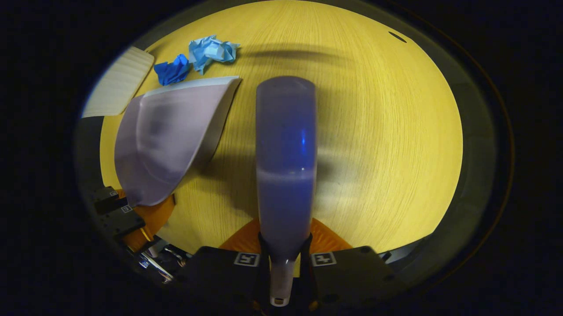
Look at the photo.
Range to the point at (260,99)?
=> 7.6 centimetres.
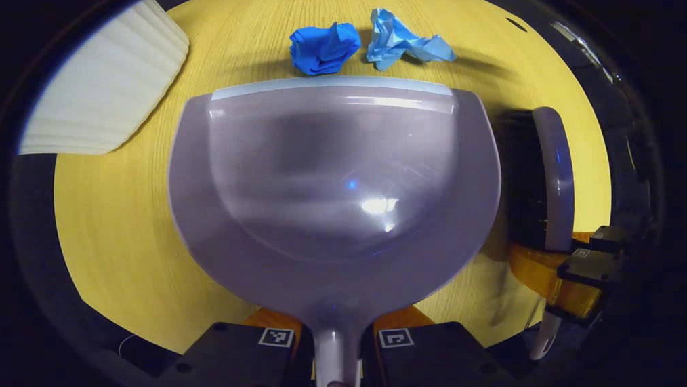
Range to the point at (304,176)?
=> 15.5 centimetres.
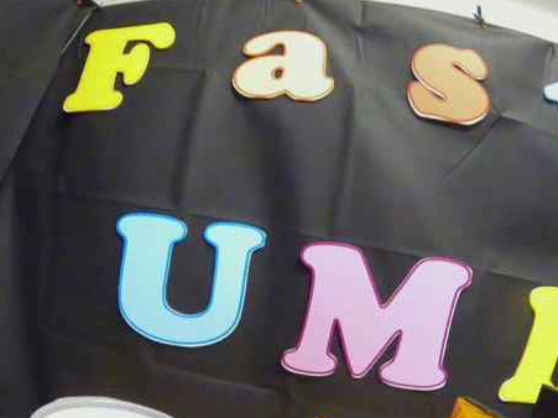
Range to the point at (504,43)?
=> 79.0 centimetres.
